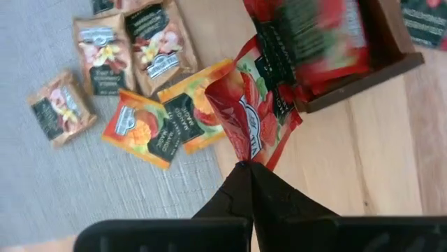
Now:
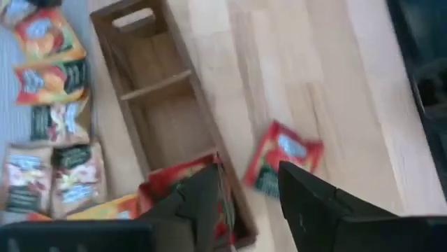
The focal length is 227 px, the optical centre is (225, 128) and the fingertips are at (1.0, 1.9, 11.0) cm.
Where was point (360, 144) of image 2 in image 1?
out of view
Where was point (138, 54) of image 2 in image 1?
out of view
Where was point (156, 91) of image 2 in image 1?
out of view
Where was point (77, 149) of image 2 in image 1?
[149, 13]
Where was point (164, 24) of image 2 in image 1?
out of view
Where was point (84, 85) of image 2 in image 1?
out of view
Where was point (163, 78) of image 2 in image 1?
out of view
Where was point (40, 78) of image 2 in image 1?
out of view
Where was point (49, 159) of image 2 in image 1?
[123, 30]
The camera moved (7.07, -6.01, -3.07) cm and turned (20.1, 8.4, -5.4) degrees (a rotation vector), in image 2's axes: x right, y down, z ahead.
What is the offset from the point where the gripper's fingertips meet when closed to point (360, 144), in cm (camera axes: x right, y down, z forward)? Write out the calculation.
In image 1: out of view, so can't triangulate
Estimated depth ≈ 23.8 cm
Right of the camera ≈ 14.4 cm
Down from the camera ≈ 1.7 cm
From the fingertips = (right, down, depth) - fingertips = (14.4, 1.7, 23.8) - (1.0, 1.9, 11.0) = (13.4, -0.2, 12.8) cm
If I closed now, would that point be between the fingertips? no
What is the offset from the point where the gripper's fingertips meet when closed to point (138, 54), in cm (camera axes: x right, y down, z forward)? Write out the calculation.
In image 1: out of view, so can't triangulate
Estimated depth ≈ 25.9 cm
Right of the camera = (x - centre x) · depth / focal length = (138 - 225) · 25.9 / 227 = -9.9 cm
Down from the camera = (y - centre y) · depth / focal length = (54 - 128) · 25.9 / 227 = -8.4 cm
From the fingertips = (right, down, depth) - fingertips = (-9.9, -8.4, 25.9) - (1.0, 1.9, 11.0) = (-10.9, -10.3, 14.9) cm
If I closed now, would that point be between the fingertips? no
